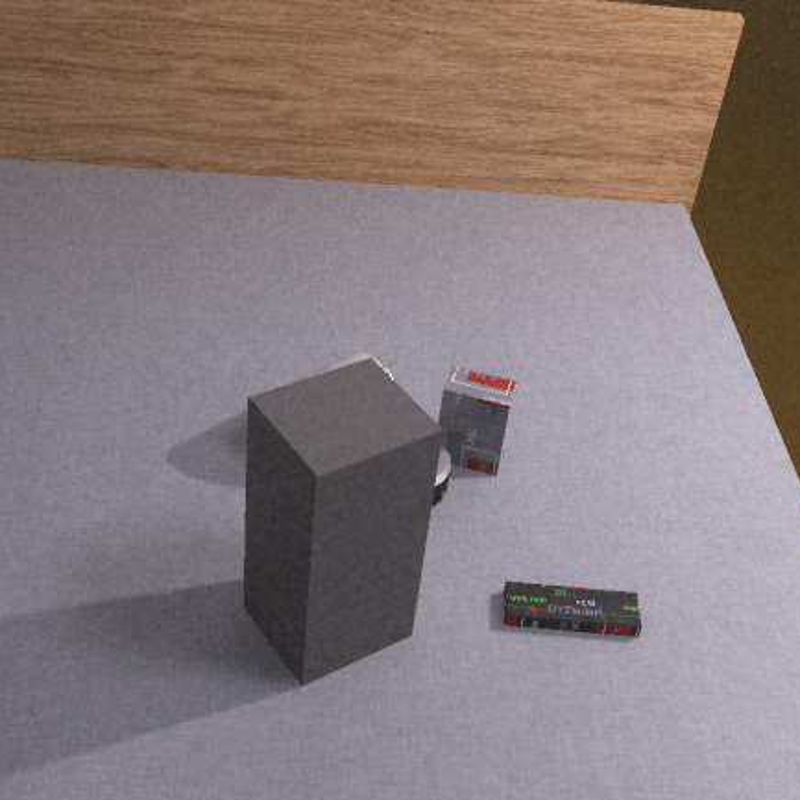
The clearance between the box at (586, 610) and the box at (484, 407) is 6 inches.
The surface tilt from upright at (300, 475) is 1°.
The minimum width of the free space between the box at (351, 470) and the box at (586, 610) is 3 inches.
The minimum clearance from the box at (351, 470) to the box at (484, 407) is 6 inches.
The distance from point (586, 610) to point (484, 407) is 8 inches.
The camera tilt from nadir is 51°.
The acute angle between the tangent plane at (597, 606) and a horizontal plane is 0°.
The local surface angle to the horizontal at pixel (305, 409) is 0°.
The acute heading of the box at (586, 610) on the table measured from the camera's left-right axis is 2°.
